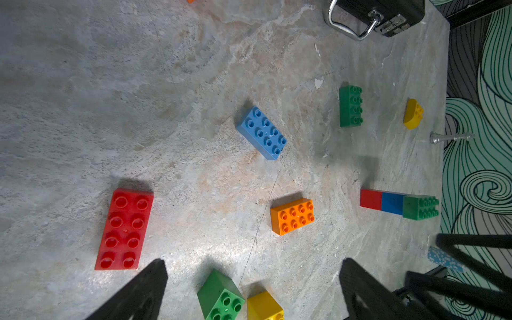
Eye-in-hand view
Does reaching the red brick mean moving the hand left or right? left
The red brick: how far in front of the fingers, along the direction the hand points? 5.5 cm
